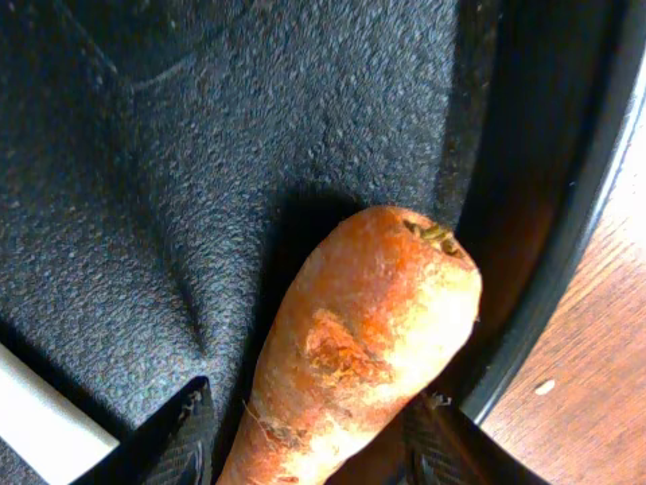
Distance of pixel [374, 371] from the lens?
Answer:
8.2 centimetres
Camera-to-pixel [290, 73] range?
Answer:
7.6 centimetres
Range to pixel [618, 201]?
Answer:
10.9 centimetres
